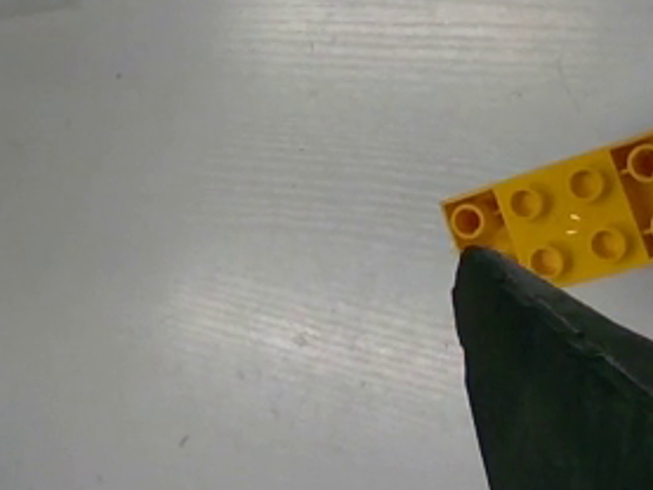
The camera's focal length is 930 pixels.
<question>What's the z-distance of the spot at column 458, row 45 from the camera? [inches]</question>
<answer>14.5 inches</answer>
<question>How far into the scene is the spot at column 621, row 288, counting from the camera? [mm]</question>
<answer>353 millimetres</answer>
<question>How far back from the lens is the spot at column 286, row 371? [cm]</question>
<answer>41.8 centimetres</answer>
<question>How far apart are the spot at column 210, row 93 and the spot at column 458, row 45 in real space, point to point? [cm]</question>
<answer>11.8 centimetres</answer>
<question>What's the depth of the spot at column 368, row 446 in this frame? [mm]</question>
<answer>404 millimetres</answer>
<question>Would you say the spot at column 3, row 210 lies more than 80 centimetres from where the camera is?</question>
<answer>no</answer>
